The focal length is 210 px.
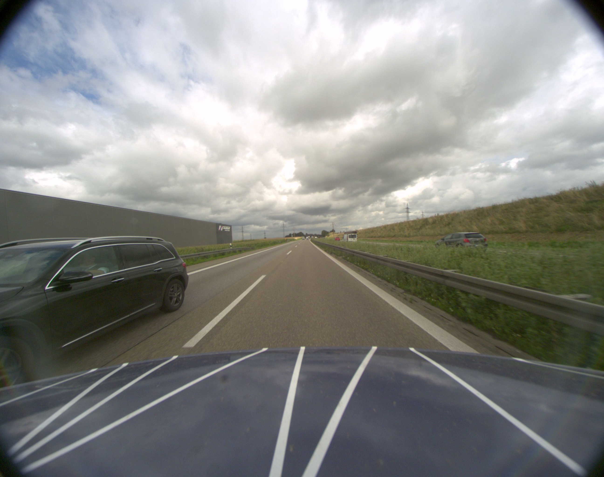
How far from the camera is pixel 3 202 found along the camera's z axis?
40001 millimetres

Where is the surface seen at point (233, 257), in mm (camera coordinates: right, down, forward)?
(-6810, 1634, 20711)

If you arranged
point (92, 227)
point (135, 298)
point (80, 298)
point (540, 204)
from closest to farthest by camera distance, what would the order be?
point (80, 298) → point (135, 298) → point (540, 204) → point (92, 227)

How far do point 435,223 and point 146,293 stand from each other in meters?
48.0

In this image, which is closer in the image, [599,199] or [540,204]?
[599,199]

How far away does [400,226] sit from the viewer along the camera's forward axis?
188 ft

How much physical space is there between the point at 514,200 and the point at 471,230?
6.42m

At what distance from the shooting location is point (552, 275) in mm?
3945

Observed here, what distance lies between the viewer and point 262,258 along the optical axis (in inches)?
735

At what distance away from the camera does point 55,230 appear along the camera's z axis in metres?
48.1

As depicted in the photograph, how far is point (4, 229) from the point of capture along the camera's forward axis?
40004 mm

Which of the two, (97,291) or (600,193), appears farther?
(600,193)

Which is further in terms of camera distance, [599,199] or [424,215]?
[424,215]

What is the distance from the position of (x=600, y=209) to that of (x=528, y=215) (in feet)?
20.6

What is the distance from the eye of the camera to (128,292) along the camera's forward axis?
11.8 feet

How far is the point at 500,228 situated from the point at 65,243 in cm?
8346

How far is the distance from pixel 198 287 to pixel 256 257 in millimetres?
11523

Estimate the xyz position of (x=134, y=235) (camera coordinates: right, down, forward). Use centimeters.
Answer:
(-5589, -184, 7041)

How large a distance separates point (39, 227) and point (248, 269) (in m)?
62.9

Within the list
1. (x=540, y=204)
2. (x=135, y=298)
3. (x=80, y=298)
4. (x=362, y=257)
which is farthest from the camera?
(x=540, y=204)

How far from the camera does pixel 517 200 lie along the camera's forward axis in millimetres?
28459

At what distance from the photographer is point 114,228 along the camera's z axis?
2478 inches

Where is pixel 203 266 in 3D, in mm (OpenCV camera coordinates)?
(-6749, 1731, 14305)
